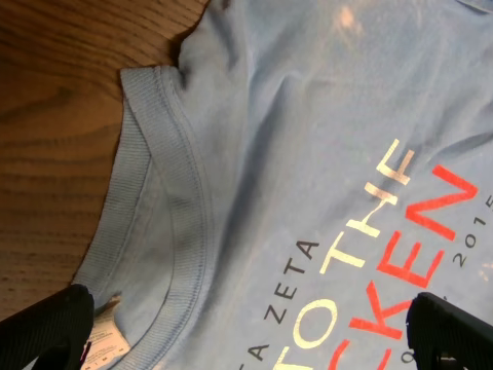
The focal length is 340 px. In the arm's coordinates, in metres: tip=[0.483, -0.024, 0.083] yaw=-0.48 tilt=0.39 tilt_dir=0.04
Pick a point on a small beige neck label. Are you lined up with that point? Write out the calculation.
Small beige neck label: pixel (111, 347)
Where the gripper would land: (195, 207)
Gap right in the image ≈ -0.048 m
Gap up in the image ≈ -0.072 m
Image right, in the arm's axes = (cos(yaw), sin(yaw)) = (cos(-0.48), sin(-0.48)) = (0.887, -0.462)
Image up, in the arm's axes = (-sin(yaw), cos(yaw)) = (0.462, 0.887)
Move = gap right × image right + gap up × image up = -0.048 × (0.887, -0.462) + (-0.072) × (0.462, 0.887) = (-0.076, -0.042) m
New position = tip + move = (0.483, -0.024) + (-0.076, -0.042) = (0.407, -0.066) m
Length of the move = √((-0.076)² + (-0.042)²) = 0.087 m
Lined up (within 0.02 m)? 0.087 ≥ 0.02, so no
